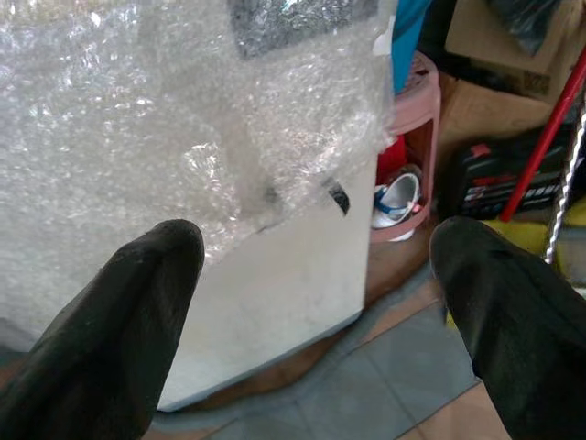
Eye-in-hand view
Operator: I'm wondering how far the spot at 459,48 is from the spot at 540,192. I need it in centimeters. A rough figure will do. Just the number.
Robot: 42
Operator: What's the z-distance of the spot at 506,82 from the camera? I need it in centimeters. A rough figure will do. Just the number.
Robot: 84
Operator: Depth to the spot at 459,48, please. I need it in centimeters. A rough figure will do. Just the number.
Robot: 80
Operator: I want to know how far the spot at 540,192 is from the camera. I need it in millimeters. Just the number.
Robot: 918
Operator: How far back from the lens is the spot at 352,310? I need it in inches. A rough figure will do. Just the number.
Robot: 33
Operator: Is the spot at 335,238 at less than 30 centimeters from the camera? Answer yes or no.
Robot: No
